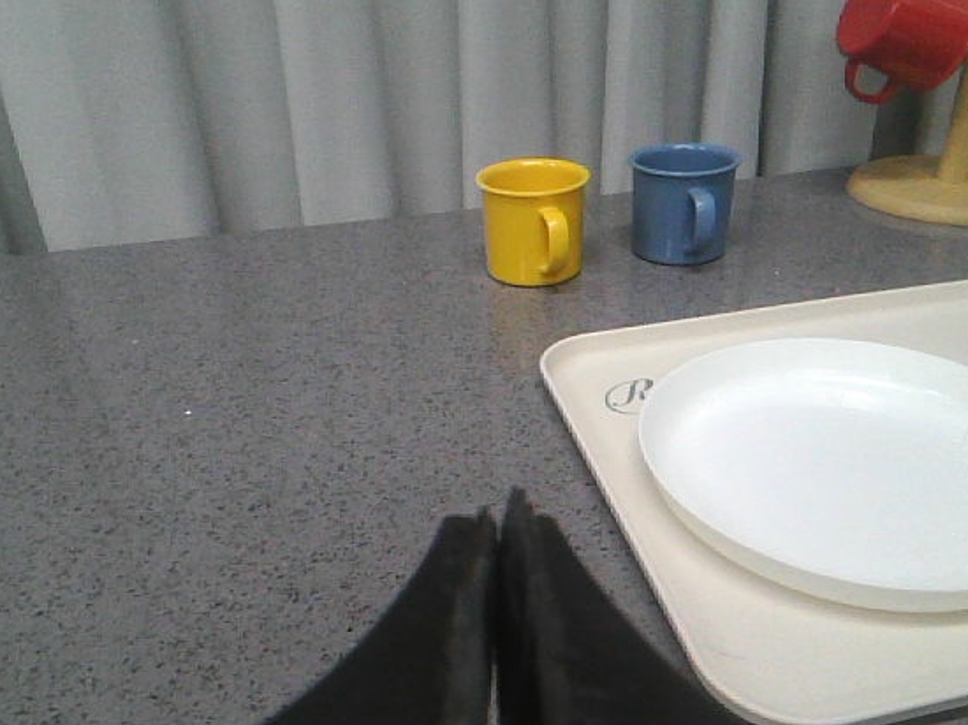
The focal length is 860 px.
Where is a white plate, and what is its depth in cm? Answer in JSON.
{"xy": [866, 474], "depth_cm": 38.4}
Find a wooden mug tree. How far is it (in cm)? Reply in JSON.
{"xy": [956, 187], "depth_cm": 70.5}
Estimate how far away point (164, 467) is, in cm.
41.6
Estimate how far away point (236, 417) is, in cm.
45.3
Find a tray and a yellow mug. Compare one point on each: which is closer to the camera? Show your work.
Tray: at (805, 666), depth ≈ 29.6 cm
Yellow mug: at (530, 192), depth ≈ 55.1 cm
Depths: 29.6 < 55.1
Answer: tray
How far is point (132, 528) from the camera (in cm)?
37.6
